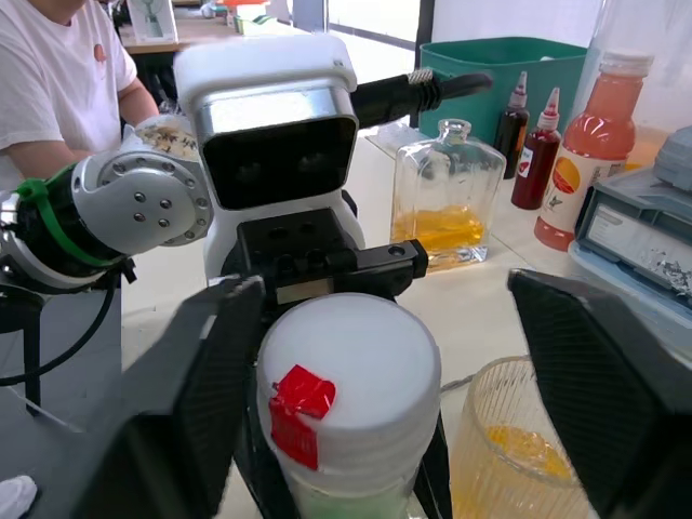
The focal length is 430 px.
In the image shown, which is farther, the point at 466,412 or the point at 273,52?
the point at 466,412

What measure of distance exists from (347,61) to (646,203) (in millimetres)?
353

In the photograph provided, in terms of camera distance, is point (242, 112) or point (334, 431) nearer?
point (334, 431)

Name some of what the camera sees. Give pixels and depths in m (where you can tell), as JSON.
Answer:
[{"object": "glass", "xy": [529, 450]}, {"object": "cap", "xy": [348, 372], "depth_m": 0.086}]

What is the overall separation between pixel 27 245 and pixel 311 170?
0.195 m

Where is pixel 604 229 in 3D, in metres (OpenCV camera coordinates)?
(0.242, -0.024, 0.394)

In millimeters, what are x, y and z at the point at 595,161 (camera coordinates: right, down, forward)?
(245, -92, 413)

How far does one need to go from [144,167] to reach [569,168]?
0.398m

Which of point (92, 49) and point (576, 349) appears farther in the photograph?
point (92, 49)

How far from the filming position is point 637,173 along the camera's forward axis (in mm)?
410

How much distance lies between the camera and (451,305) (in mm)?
394

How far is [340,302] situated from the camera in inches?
4.18

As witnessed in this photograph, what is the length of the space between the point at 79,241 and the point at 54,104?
81.7 centimetres

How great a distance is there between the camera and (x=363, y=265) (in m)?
0.134

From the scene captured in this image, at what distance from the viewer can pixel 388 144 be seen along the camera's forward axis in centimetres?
71.5

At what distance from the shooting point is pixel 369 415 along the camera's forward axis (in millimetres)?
78

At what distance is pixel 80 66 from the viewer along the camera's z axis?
891 mm

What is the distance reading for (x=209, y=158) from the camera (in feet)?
0.345
